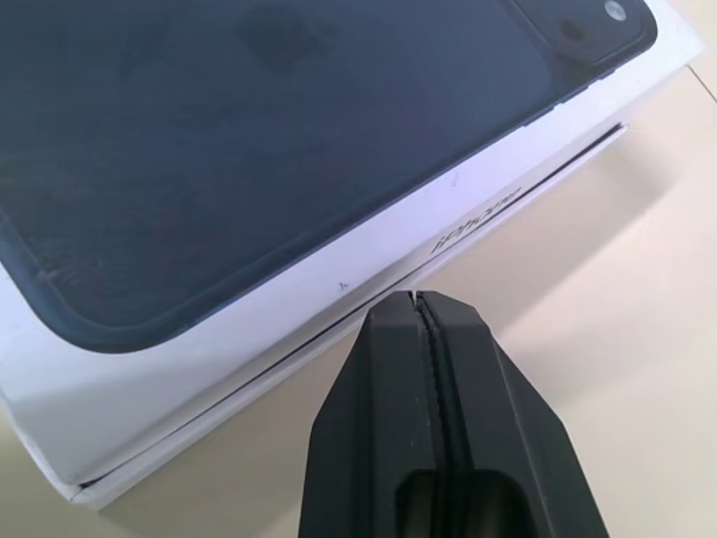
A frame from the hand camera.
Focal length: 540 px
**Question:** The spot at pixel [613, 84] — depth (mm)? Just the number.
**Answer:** 124

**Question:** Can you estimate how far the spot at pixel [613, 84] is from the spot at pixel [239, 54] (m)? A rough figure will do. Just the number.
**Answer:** 0.09

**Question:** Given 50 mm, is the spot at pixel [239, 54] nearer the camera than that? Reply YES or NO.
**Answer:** NO

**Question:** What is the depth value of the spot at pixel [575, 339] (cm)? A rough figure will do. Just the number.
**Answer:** 13

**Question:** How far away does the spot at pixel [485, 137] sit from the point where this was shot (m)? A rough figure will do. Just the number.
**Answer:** 0.11

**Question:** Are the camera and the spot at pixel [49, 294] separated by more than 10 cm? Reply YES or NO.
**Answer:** NO

